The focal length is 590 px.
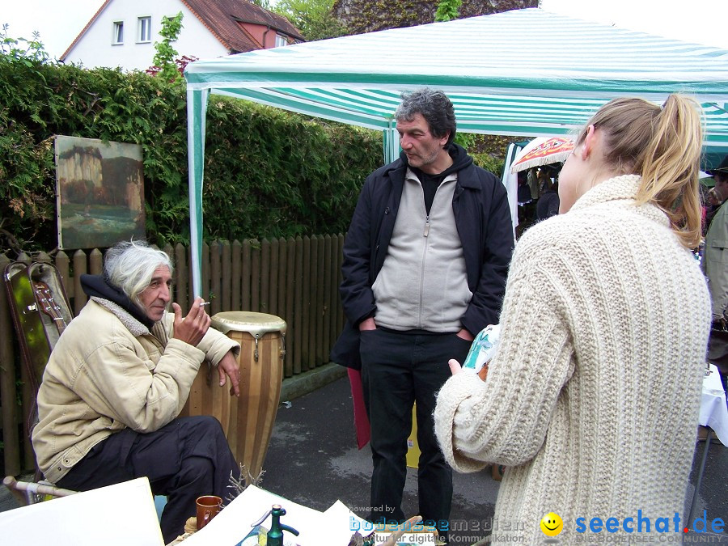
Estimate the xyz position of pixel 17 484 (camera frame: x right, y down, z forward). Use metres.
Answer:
(-1.15, 0.70, 1.96)

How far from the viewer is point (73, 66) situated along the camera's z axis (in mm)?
3344

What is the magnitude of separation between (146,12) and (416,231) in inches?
1163

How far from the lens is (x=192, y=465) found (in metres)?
2.34

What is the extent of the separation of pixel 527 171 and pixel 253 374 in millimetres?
5985

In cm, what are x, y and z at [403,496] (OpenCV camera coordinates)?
(23, 132, 348)

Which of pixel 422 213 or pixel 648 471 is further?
pixel 422 213

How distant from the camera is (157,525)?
4.96 ft

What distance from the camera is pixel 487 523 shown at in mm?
3057

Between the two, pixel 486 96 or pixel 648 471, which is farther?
pixel 486 96

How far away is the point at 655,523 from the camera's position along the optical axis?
1.16 meters

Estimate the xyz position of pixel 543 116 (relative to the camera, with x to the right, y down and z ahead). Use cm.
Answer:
(157, -137, 519)

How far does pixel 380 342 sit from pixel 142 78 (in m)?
2.40

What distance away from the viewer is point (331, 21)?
25.4m

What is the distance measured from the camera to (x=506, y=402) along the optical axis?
1143mm

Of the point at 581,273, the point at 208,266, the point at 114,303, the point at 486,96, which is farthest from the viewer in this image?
the point at 486,96

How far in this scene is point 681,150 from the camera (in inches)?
46.2

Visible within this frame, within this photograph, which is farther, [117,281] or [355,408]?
[355,408]

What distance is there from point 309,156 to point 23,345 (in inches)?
118

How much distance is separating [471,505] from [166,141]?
9.70 ft

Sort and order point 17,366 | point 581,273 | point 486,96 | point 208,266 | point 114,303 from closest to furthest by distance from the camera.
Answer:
point 581,273 → point 114,303 → point 17,366 → point 208,266 → point 486,96

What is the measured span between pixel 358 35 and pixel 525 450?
134 inches

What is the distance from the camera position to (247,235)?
15.6 feet
